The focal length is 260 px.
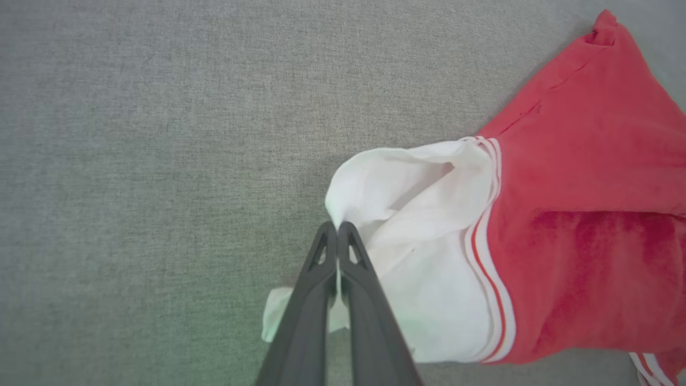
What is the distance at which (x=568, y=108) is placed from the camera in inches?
6.64

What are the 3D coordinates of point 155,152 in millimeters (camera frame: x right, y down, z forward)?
(-88, -15, 119)

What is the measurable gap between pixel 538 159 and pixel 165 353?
0.696 feet

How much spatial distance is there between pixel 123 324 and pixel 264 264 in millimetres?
61

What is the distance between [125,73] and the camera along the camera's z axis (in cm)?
12.9

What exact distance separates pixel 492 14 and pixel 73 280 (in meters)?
0.294

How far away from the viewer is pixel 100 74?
0.127 metres

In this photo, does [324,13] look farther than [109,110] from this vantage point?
Yes

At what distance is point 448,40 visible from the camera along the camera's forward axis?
0.173 m

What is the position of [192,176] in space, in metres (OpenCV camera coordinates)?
(-0.070, -0.004, 0.120)

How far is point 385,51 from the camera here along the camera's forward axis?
162 millimetres

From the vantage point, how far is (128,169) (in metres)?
0.115

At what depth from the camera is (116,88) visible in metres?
0.125

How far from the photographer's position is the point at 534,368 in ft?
0.443

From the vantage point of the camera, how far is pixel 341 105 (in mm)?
146

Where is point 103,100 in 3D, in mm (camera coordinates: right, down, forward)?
(-118, -41, 122)

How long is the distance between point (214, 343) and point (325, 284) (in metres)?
0.077

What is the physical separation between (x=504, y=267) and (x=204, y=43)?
19.8 cm

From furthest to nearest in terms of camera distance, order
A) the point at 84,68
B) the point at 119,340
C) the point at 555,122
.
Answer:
the point at 555,122, the point at 84,68, the point at 119,340

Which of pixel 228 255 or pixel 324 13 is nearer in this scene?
pixel 228 255

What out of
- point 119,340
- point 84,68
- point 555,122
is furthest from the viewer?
point 555,122

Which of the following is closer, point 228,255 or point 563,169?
point 228,255

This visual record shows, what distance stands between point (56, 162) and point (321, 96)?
12.8 centimetres
